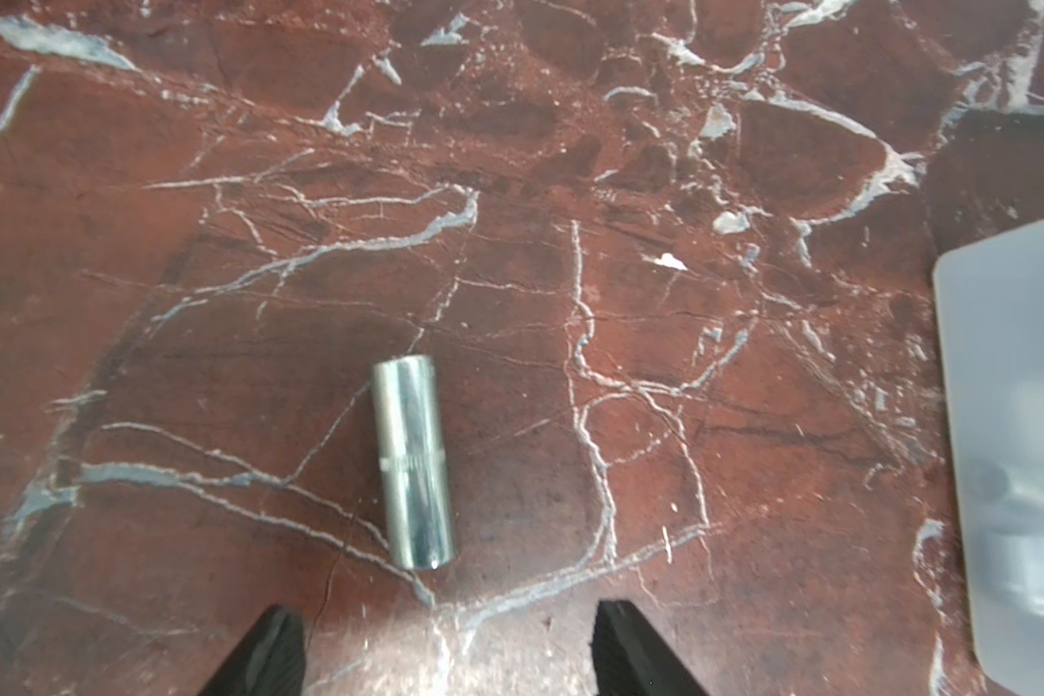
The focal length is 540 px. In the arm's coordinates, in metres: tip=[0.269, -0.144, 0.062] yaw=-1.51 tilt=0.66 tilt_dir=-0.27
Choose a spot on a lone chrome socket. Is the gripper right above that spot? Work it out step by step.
Lone chrome socket: pixel (414, 463)
Where the gripper would land: (410, 566)
Gap right in the picture: about 0.001 m
Gap up in the picture: about 0.023 m
Picture right, in the arm's axes = (cos(yaw), sin(yaw)) = (cos(-1.51), sin(-1.51)) = (0.061, -0.998)
Picture up, in the arm's axes = (-sin(yaw), cos(yaw)) = (0.998, 0.061)
Move = gap right * picture right + gap up * picture up = 0.001 * (0.061, -0.998) + 0.023 * (0.998, 0.061) = (0.023, 0.000) m
Goal = tip + move = (0.269, -0.144) + (0.023, 0.000) = (0.292, -0.144) m
Length of the move = sqrt(0.023^2 + 0.000^2) = 0.023 m
Lined up (within 0.02 m)? 0.023 >= 0.02, so no
